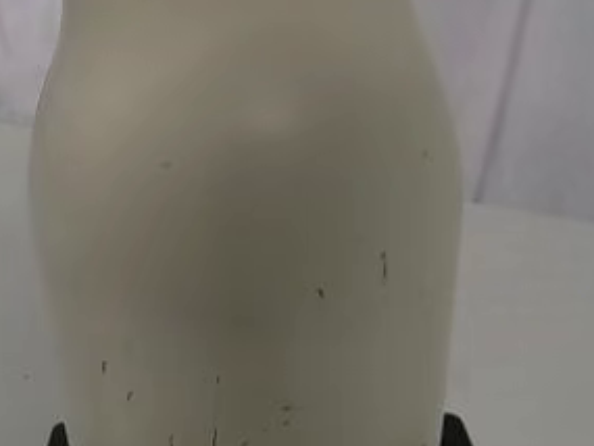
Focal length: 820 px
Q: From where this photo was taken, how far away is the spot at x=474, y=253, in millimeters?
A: Maybe 430 millimeters.
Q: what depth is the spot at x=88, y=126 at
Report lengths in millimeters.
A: 105 millimeters.
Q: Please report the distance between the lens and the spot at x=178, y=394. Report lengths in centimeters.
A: Maybe 11.8 centimeters.
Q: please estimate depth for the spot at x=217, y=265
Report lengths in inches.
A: About 4.2 inches.
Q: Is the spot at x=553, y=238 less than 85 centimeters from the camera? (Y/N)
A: Y
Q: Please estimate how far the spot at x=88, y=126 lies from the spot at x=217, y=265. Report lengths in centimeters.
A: approx 2.5 centimeters
